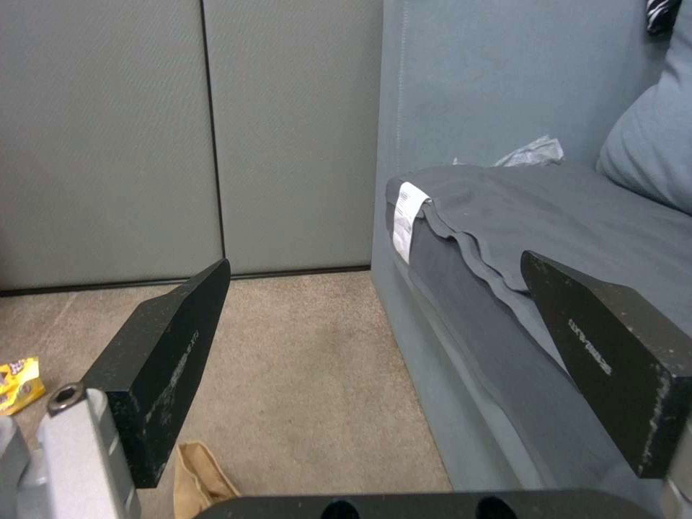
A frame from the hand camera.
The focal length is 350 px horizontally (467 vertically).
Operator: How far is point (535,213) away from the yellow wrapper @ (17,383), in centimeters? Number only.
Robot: 85.3
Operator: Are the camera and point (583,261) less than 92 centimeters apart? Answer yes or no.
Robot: yes
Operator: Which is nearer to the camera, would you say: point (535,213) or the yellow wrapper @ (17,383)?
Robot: point (535,213)
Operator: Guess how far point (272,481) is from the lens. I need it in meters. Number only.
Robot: 0.527
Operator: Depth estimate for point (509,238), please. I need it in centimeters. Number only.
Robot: 40.0
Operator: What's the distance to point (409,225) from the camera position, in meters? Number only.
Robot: 0.525
